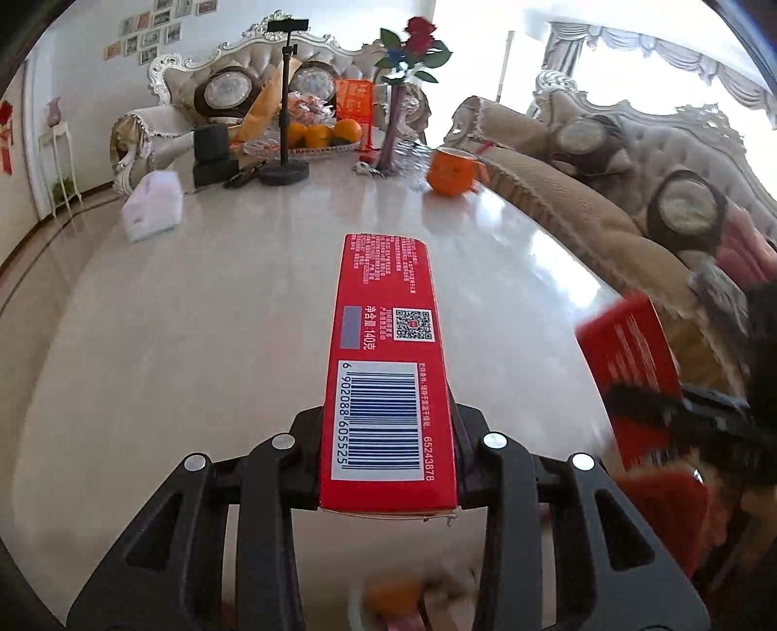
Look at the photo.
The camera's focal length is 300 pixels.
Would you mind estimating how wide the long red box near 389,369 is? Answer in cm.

Just about 3.4 cm.

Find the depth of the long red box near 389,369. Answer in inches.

About 3.2 in.

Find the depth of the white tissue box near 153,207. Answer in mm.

It's roughly 313 mm from the lens.

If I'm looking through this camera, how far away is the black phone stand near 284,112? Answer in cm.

45.1 cm.

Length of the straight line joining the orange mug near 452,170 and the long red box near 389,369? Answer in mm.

~493 mm

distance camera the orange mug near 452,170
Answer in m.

The camera is 0.478 m from the orange mug near 452,170.

